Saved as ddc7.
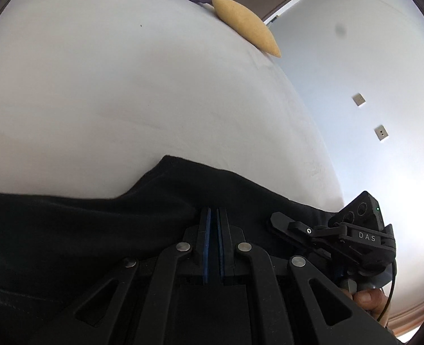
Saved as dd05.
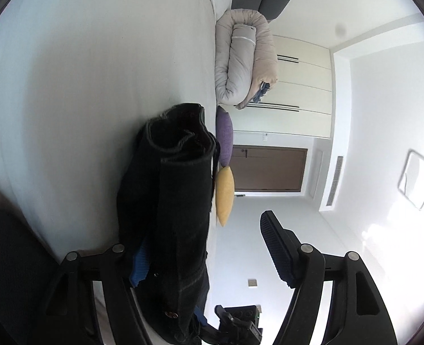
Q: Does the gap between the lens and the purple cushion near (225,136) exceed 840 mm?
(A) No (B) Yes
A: (B)
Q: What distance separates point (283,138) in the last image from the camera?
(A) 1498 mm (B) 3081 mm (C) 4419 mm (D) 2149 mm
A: (B)
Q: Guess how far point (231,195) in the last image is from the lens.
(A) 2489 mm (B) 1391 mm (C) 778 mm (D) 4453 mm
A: (B)
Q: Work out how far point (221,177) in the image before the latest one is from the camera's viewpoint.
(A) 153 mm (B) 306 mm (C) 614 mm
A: (A)
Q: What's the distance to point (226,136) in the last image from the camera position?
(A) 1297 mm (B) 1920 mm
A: (A)
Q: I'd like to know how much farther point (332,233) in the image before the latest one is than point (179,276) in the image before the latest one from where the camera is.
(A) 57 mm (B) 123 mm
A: (A)
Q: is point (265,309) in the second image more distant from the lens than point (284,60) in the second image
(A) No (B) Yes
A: (A)
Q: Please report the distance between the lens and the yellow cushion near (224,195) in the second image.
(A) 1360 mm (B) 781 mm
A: (A)
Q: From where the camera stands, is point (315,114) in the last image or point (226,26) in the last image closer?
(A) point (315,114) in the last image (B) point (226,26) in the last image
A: (B)
